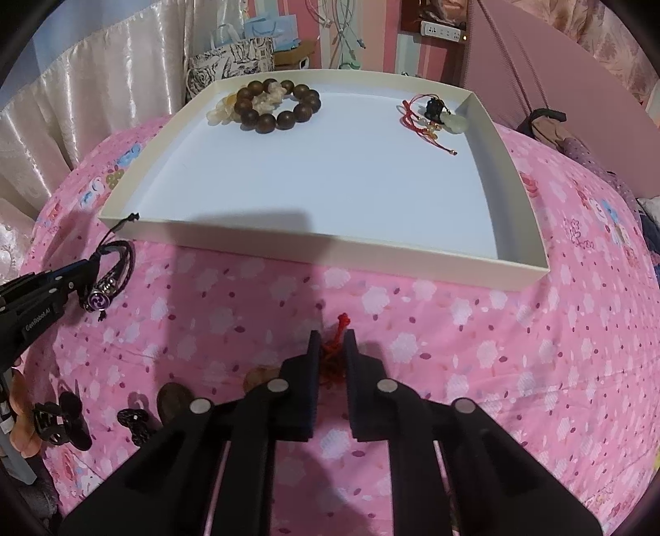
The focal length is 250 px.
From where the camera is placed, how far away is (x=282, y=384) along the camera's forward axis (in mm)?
79

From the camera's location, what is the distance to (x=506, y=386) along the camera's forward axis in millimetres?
110

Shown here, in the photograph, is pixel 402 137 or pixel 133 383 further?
pixel 402 137

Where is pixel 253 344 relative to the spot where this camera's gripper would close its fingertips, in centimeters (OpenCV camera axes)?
(-4.4, 0.4, 0.1)

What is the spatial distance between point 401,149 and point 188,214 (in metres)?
0.187

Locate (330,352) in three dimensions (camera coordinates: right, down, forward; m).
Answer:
(0.000, 0.040, 0.121)

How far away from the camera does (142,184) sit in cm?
18.6

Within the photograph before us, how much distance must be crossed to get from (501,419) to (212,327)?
0.582 feet

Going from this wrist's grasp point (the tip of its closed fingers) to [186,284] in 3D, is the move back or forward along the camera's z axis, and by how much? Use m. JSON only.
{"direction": "forward", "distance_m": 0.020}

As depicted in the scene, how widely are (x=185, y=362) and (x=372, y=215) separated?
15.2 cm

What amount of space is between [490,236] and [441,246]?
44 mm

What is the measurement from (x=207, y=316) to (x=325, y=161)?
0.482 feet

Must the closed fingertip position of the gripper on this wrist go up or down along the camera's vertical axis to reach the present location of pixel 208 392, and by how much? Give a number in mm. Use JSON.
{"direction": "down", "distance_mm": 31}

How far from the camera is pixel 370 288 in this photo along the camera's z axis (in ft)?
0.471

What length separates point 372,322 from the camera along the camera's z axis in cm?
13.5

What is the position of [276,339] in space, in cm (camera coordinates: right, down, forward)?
(-2.9, 3.7, 13.2)

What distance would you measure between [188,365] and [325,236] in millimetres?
109

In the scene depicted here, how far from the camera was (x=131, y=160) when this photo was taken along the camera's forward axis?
0.214 m

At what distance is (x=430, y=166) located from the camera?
189 mm

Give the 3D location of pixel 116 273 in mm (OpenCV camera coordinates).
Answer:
(-163, 2, 143)

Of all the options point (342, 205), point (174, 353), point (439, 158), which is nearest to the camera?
point (174, 353)

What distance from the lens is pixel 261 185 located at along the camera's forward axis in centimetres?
18.4

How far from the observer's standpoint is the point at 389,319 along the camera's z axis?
135 mm

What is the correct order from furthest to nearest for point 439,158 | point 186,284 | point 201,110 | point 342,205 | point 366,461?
point 201,110, point 439,158, point 342,205, point 186,284, point 366,461

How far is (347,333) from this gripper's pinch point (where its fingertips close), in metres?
0.019

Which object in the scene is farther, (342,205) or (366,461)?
(342,205)

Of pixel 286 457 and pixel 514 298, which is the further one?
pixel 514 298
